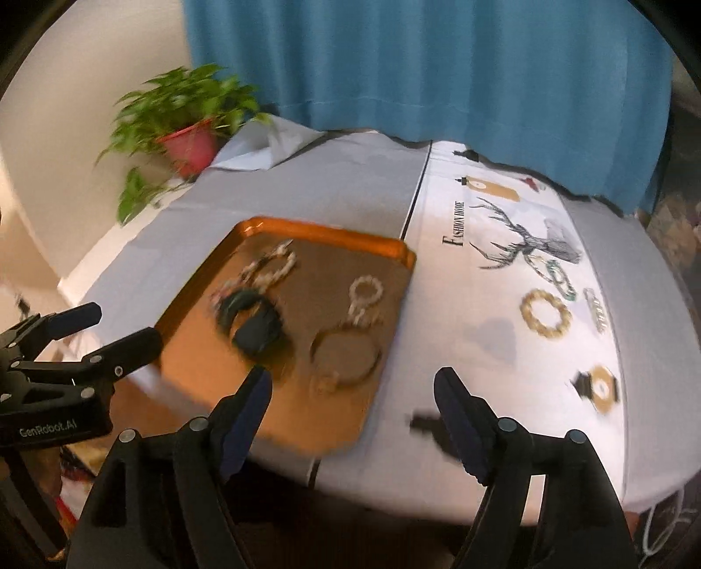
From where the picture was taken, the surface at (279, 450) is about 18.5 centimeters away.
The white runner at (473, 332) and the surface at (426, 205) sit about 23.3 centimeters from each other.
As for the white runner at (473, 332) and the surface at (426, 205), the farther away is the surface at (426, 205).
